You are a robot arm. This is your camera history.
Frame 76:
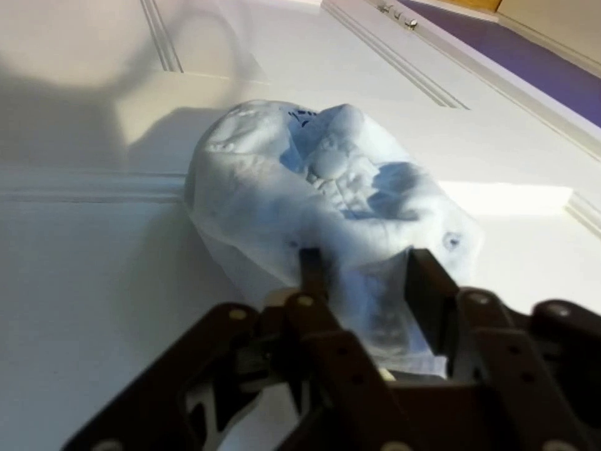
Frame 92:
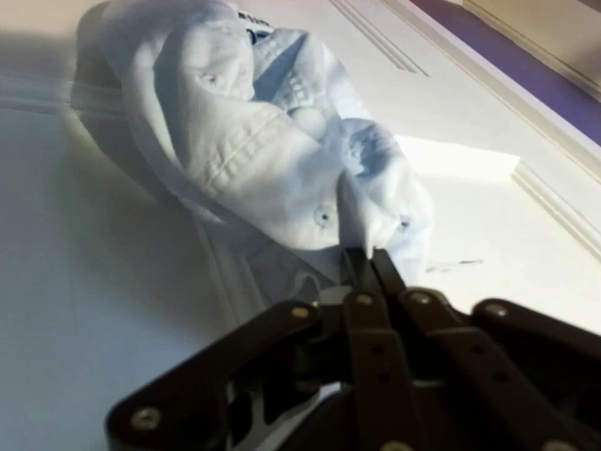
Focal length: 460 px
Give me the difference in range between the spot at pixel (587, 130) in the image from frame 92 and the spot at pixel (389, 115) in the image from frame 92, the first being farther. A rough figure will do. Just about 33 centimeters.
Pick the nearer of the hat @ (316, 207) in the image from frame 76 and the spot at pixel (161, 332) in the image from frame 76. The closer one is the hat @ (316, 207) in the image from frame 76.
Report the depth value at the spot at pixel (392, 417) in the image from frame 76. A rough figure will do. Maybe 8 centimeters.
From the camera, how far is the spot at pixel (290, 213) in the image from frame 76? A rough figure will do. That's 17 centimeters.
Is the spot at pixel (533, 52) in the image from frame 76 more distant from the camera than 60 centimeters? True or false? True.
